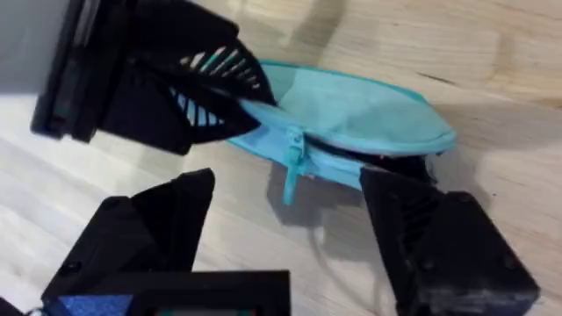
Prompt: From where this photo was taken, how far away is the point at column 299, row 44?
Response: 30.3 centimeters

Prompt: Which one is farther, camera-wise: the point at column 215, row 244 or the point at column 501, row 51?
Response: The point at column 215, row 244

Prompt: So how far away from us is the point at column 64, row 117 in this picture?
Response: 16.5 centimeters

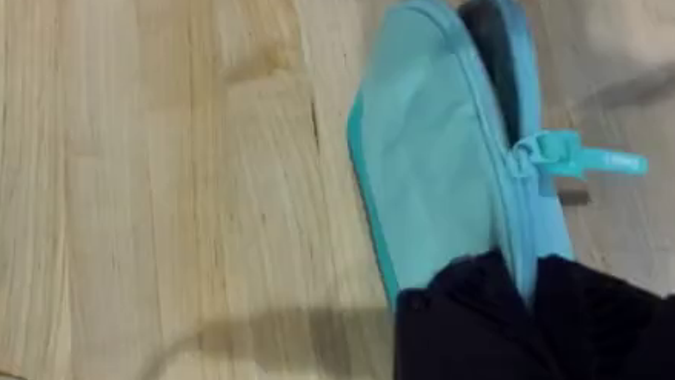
Prompt: From where this photo was taken, how far away is the point at column 51, row 0?
Response: 35.2 centimeters

Prompt: Which one is farther, camera-wise: the point at column 0, row 100 or the point at column 406, row 130?
Response: The point at column 0, row 100

Prompt: So how far away from us is the point at column 640, row 5 in this picture?
Response: 30.8 centimeters

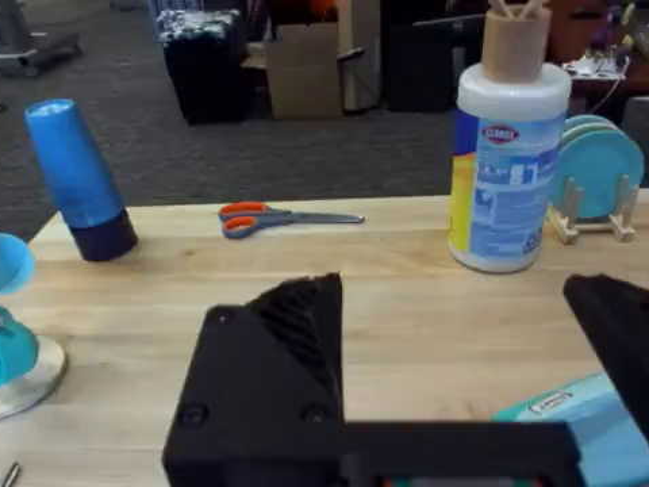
Prompt: From where this photo was taken, how far away is the point at column 303, row 61?
Response: 307.7 centimeters

Prompt: Which one is farther, camera-wise: the point at column 57, row 84 or the point at column 599, row 226?
Response: The point at column 57, row 84

Prompt: So how far away from us is the point at column 262, row 392 in this picture?
Response: 11.1 centimeters

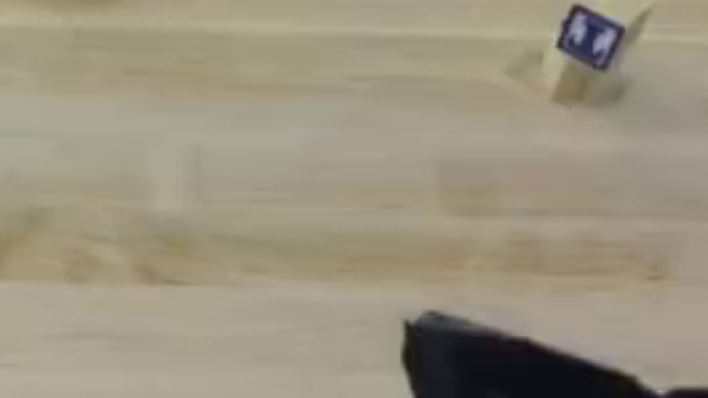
Prompt: From where this photo was taken, how far away is the point at column 199, row 212?
Response: 47.3 centimeters

Prompt: So how far away from us is the point at column 605, row 164 in this picture?
Response: 53.6 centimeters

